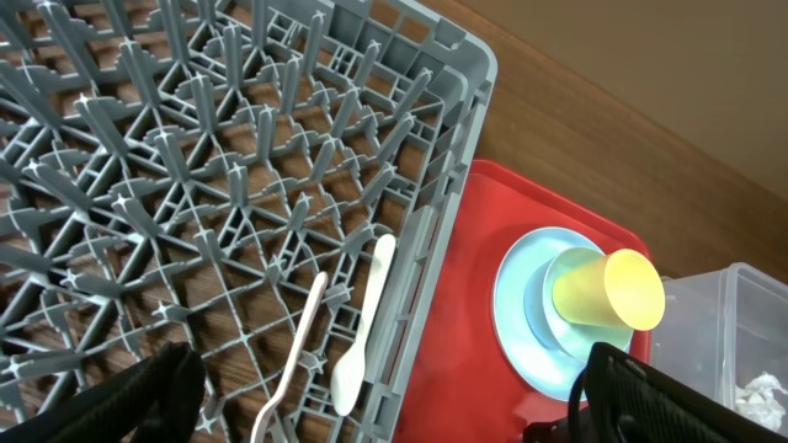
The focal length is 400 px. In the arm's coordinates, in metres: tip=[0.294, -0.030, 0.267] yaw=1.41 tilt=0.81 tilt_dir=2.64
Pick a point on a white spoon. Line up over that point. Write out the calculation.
White spoon: pixel (351, 364)
Going straight down, the gripper lands at: (289, 349)
Gap right in the image: about 0.051 m
Gap up in the image: about -0.012 m
Image right, in the arm's axes = (cos(yaw), sin(yaw)) = (cos(1.41), sin(1.41)) = (0.160, 0.987)
Image up, in the arm's axes = (-sin(yaw), cos(yaw)) = (-0.987, 0.160)
Move = gap right * image right + gap up * image up = 0.051 * (0.160, 0.987) + (-0.012) * (-0.987, 0.160) = (0.020, 0.048) m
New position = tip + move = (0.294, -0.030) + (0.020, 0.048) = (0.314, 0.018) m
Length of the move = sqrt(0.020^2 + 0.048^2) = 0.052 m
Lined up already (within 0.02 m)? 0.052 >= 0.02, so no
